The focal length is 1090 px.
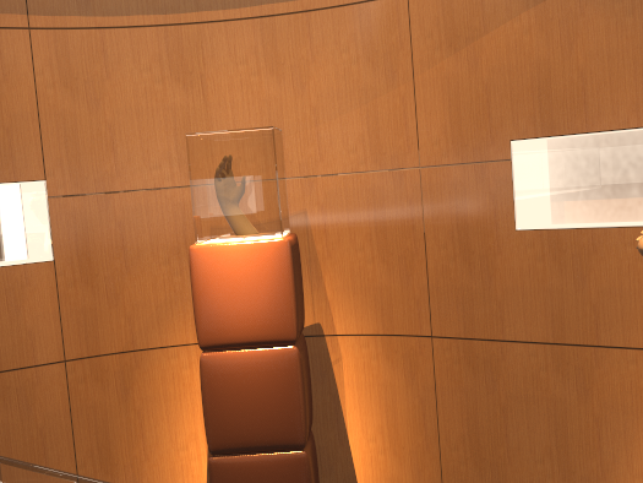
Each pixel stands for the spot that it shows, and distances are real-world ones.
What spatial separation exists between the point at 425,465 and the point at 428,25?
217 cm

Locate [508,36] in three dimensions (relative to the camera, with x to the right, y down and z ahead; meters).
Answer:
(0.83, -0.91, 4.87)

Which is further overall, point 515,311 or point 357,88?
point 357,88

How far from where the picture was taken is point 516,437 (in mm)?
5036

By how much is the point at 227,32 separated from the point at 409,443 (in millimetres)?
2311

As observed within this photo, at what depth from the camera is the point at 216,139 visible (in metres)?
4.91

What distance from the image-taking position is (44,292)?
17.9 ft

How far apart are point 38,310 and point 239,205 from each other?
1280 millimetres

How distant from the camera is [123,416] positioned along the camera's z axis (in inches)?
224

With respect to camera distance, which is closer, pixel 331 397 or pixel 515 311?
pixel 515 311

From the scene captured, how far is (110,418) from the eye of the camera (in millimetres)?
5652

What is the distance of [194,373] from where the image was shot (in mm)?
5773

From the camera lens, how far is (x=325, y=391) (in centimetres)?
571

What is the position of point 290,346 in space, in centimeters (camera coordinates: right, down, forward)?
(-14, 48, 493)

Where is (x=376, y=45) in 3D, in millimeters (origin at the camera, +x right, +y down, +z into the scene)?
(272, -959, 5401)

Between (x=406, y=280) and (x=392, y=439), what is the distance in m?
0.84

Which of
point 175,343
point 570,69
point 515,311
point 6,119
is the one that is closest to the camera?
point 570,69

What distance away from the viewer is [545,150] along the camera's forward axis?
479cm

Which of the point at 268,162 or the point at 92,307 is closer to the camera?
the point at 268,162

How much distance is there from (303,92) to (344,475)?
2013mm

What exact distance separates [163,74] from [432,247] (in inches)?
65.8

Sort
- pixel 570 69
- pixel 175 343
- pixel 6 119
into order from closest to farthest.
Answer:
pixel 570 69 < pixel 6 119 < pixel 175 343

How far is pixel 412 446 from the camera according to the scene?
5.49 m
